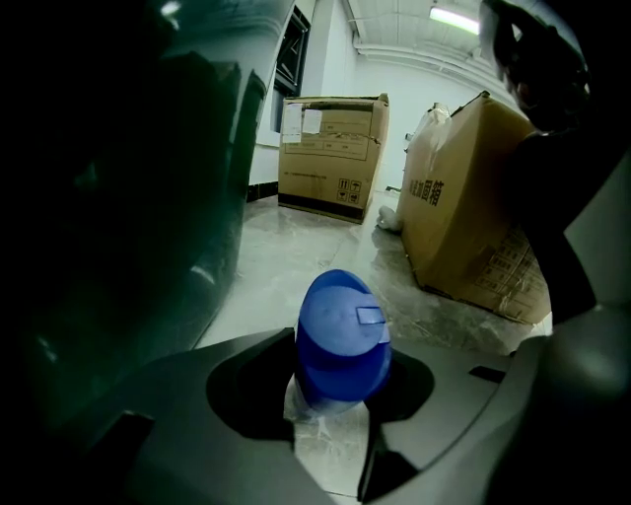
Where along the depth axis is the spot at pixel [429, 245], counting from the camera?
The spot at pixel [429, 245] has a depth from the camera of 32 centimeters.
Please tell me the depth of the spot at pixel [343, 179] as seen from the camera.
The distance from the camera to the spot at pixel [343, 179] is 60 centimeters.
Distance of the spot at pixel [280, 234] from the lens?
The spot at pixel [280, 234] is at a depth of 51 centimeters.
